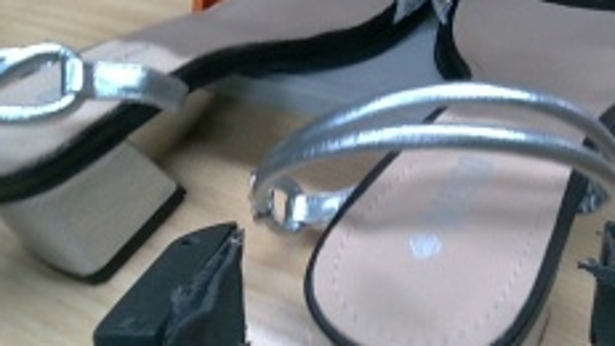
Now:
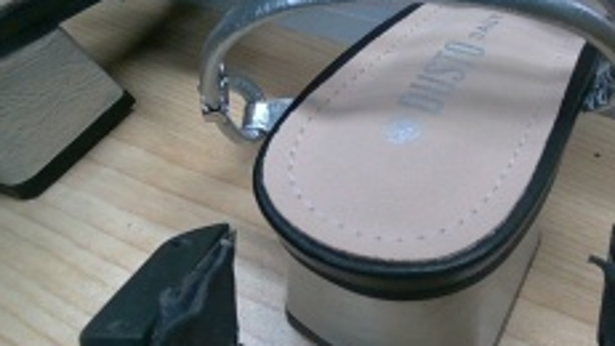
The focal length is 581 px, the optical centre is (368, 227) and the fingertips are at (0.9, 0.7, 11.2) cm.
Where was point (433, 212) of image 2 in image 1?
[453, 318]
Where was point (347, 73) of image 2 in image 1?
[377, 188]
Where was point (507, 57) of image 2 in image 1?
[511, 170]
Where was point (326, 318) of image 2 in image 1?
out of view
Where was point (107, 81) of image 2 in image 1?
[164, 178]
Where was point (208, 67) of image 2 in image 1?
[261, 188]
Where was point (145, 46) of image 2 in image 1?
[191, 137]
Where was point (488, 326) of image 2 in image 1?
out of view
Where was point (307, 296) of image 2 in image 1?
out of view
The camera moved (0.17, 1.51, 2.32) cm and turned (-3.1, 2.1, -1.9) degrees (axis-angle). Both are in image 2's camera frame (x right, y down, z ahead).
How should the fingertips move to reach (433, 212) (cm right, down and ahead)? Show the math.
Match in image 1: (453, 318)
Lens distortion: small
With the camera's turn undone = (453, 318) rotated by (3.1, -2.1, 1.9) degrees = (428, 288)
Disparity in y = 288 − 212 = 76 px
Pixels from centre = 288 − 227 = 61 px
Depth = (focal length × move down − pixels from centre × move ahead) ÷ disparity = (581 × 1.51 − 61 × 2.32) ÷ 76 = (877.31 − 141.52) ÷ 76 = 735.79 ÷ 76 = 9.7 cm
Right of the camera = (x − centre x) × depth ÷ focal length = (433 − 368) × 9.7 ÷ 581 = 1.1 cm
Down from the camera = (y − centre y) × depth ÷ focal length = (212 − 227) × 9.7 ÷ 581 = -0.3 cm
Offset = (right, down, depth) − fingertips = (1.1, -0.3, 9.7) − (0.9, 0.7, 11.2) = (0.2, -1.0, -1.5) cm
Between the fingers? maybe
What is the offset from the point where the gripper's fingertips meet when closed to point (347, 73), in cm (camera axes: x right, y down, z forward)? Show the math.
Match in image 1: (377, 188)
Lens distortion: small
With the camera's turn undone = (377, 188) rotated by (3.1, -2.1, 1.9) degrees = (358, 156)
Disparity in y = 156 − 73 = 83 px
Pixels from centre = 156 − 227 = -71 px
Depth = (focal length × move down − pixels from centre × move ahead) ÷ disparity = (581 × 1.51 − (-71) × 2.32) ÷ 83 = (877.31 − (-164.72)) ÷ 83 = 1042.03 ÷ 83 = 12.6 cm
Right of the camera = (x − centre x) × depth ÷ focal length = (347 − 368) × 12.6 ÷ 581 = -0.5 cm
Down from the camera = (y − centre y) × depth ÷ focal length = (73 − 227) × 12.6 ÷ 581 = -3.3 cm
Offset = (right, down, depth) − fingertips = (-0.5, -3.3, 12.6) − (0.9, 0.7, 11.2) = (-1.4, -4.0, 1.4) cm
Between the fingers? no
